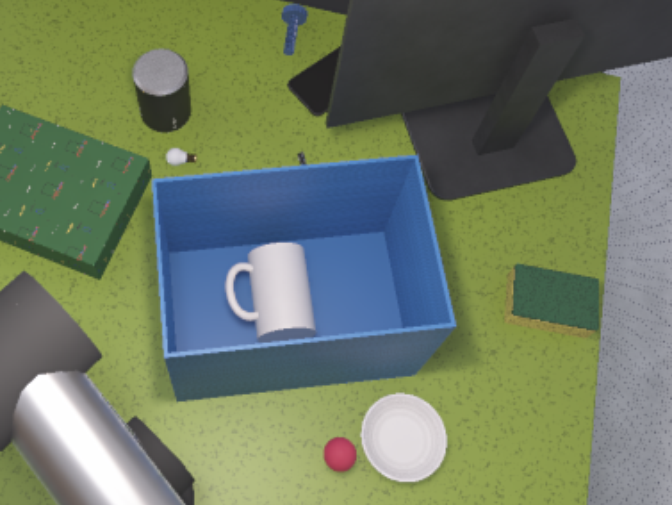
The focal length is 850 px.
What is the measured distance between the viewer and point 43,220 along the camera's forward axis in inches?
41.56

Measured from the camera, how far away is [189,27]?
1.252 meters

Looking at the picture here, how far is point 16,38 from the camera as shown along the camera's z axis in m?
1.212

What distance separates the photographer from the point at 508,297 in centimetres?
113.4

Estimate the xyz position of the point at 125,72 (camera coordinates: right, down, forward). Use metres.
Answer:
(-0.312, -0.267, 1.211)

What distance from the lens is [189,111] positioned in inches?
46.40

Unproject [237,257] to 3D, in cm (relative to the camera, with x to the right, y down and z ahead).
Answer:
(-13.2, 0.6, 112.5)

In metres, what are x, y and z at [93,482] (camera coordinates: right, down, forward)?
(-0.168, 0.158, 0.586)

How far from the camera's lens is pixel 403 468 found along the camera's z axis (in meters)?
1.050

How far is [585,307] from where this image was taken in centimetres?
111.6

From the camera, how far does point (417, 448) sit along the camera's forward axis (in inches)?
41.86

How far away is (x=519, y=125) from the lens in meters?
1.158
